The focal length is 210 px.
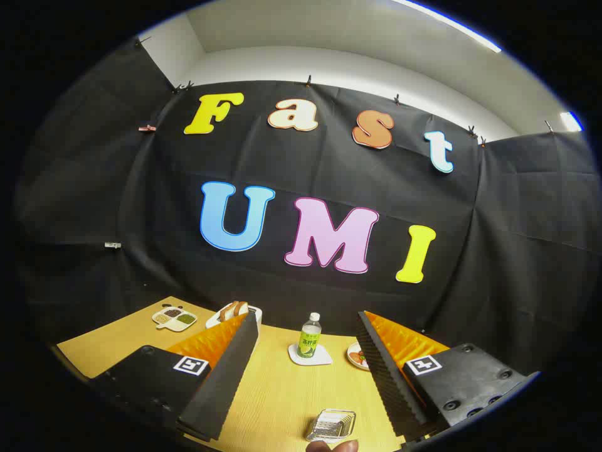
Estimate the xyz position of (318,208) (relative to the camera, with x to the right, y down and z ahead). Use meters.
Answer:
(0.075, -0.087, 0.868)

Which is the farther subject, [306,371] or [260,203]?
[260,203]

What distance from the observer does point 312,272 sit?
875mm

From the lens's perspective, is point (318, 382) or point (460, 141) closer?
point (318, 382)

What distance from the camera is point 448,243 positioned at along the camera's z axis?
0.875 meters

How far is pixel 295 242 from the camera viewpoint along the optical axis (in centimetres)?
87.4

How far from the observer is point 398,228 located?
0.870 m

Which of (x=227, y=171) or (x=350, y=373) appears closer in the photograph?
(x=350, y=373)

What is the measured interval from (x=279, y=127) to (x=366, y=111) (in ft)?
1.498

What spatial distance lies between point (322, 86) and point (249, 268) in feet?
3.743

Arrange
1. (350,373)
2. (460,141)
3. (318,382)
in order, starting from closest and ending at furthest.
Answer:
1. (318,382)
2. (350,373)
3. (460,141)

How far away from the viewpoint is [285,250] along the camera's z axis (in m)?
0.876

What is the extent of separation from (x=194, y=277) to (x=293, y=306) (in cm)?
52.4

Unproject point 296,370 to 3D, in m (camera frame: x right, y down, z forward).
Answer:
(-0.021, 0.530, 0.507)

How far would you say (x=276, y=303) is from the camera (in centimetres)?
88.4

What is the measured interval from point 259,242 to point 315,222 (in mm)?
264

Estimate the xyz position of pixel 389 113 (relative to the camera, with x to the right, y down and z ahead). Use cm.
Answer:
(46.1, -69.5, 86.9)

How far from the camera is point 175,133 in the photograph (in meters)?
0.900

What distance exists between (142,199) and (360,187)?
116.8 cm

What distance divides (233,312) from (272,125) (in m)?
0.914

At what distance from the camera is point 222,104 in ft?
2.924

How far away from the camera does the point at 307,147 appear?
0.872 metres

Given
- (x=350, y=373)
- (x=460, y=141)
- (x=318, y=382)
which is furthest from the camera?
(x=460, y=141)
